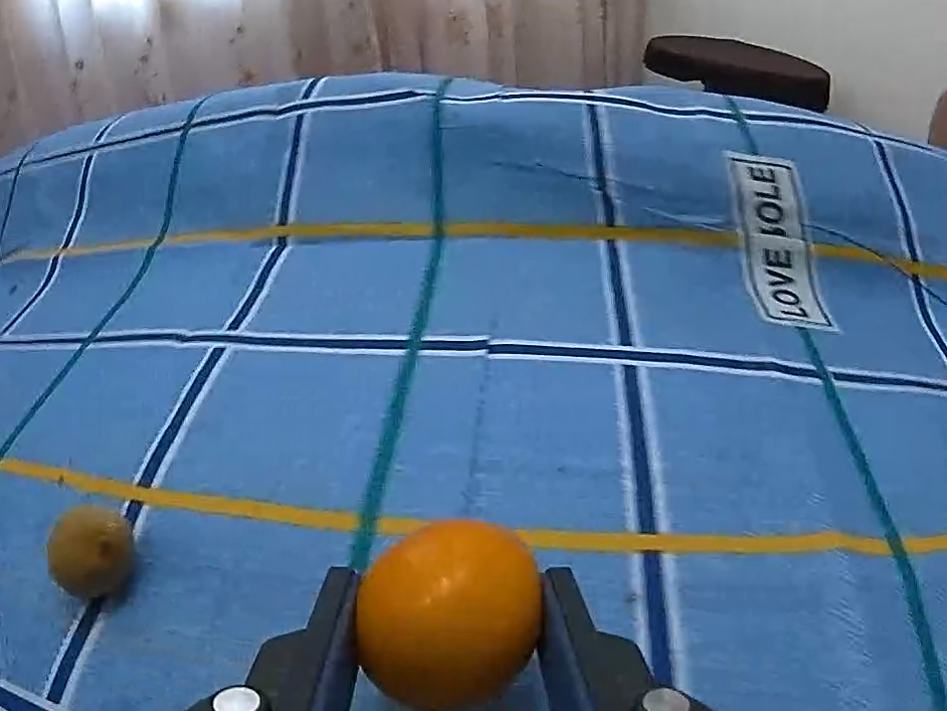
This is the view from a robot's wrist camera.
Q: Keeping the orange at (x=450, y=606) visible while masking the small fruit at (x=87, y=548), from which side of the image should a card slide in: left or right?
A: Left.
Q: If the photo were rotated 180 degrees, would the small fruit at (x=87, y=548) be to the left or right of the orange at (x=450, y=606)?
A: Right.
